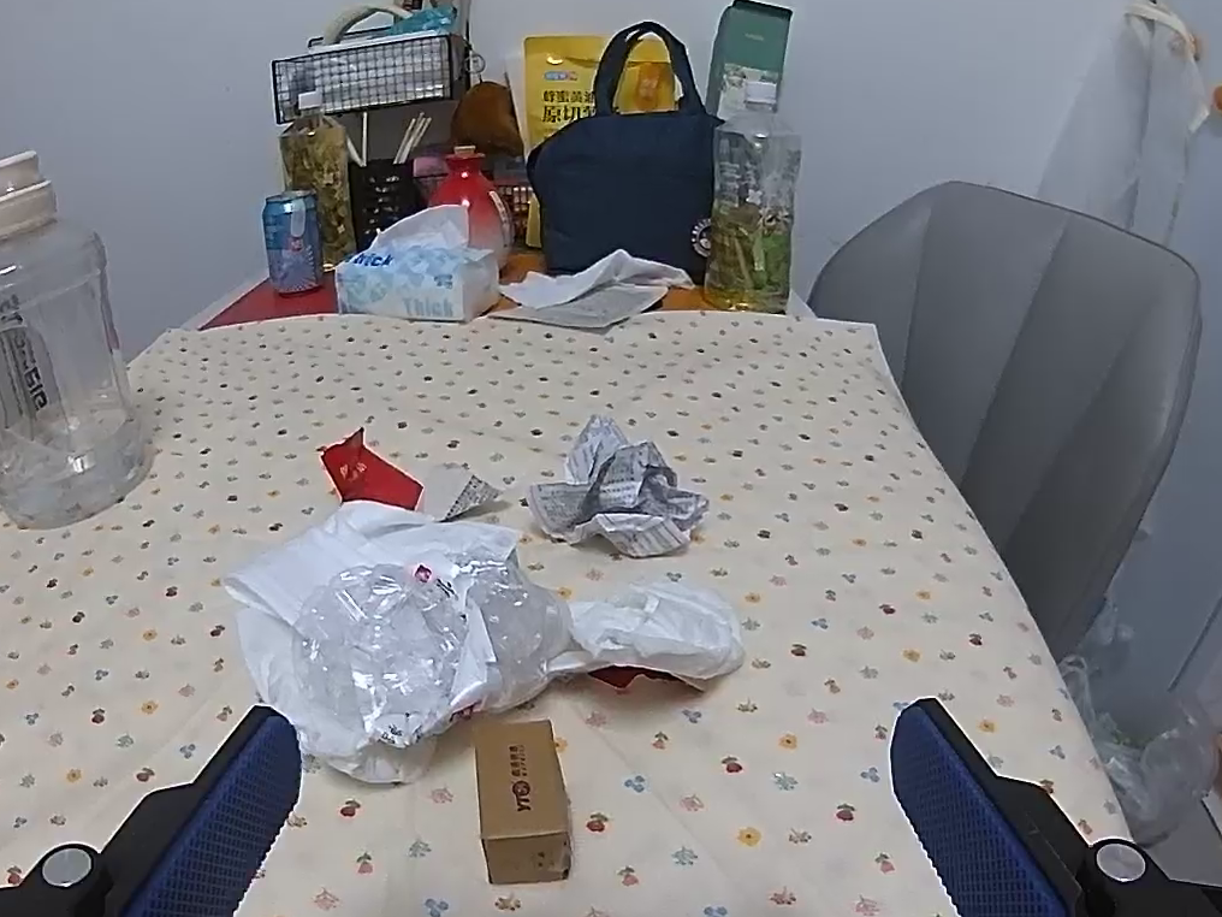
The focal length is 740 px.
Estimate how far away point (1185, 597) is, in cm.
91.8
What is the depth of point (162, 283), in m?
1.078
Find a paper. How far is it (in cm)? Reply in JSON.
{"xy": [623, 496], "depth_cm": 34.1}
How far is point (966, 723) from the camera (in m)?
0.270
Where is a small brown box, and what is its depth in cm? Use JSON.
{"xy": [522, 794], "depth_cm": 21.3}
